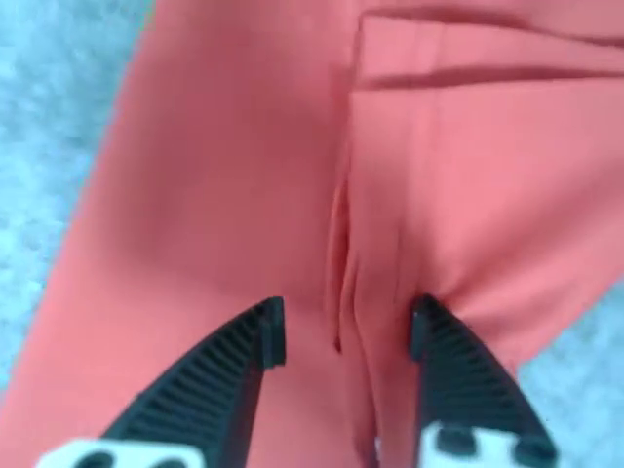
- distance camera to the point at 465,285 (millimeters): 118
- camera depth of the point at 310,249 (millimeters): 123
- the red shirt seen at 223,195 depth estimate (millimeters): 123
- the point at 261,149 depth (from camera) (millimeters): 120
